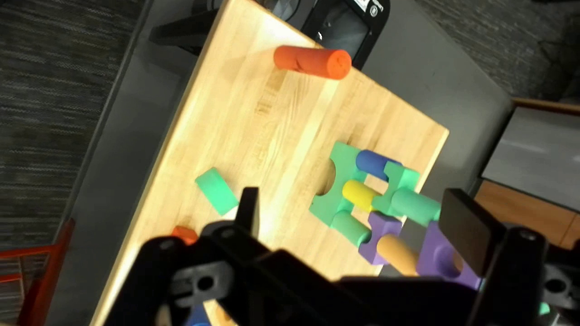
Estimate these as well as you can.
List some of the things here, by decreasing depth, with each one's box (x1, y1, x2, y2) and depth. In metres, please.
black electronic device: [300, 0, 390, 70], 1.195 m
green cylinder block: [330, 211, 371, 248], 0.554 m
light orange cylinder block: [342, 180, 381, 212], 0.552 m
green rectangular block: [195, 168, 239, 216], 0.514 m
purple block: [358, 211, 402, 265], 0.509 m
light orange cylinder block: [377, 234, 419, 276], 0.460 m
green cylinder block: [391, 188, 441, 227], 0.445 m
purple block: [416, 221, 481, 289], 0.412 m

